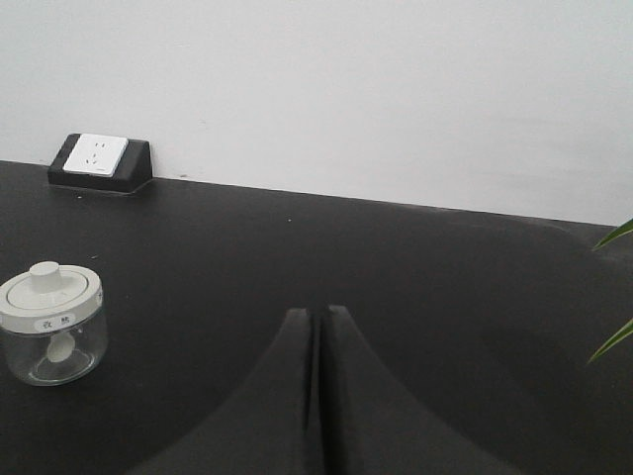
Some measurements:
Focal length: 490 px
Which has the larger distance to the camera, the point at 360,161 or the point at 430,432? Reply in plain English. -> The point at 360,161, by depth.
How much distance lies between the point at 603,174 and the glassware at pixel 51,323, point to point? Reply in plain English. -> It's about 33 inches.
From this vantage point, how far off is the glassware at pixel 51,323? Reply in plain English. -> Its depth is about 15 inches.
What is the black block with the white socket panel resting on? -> The dark tabletop
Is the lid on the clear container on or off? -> On
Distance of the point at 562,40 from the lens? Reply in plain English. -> About 29 inches from the camera.
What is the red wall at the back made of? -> The wall at the back is white, not red, and its material isn't clear.
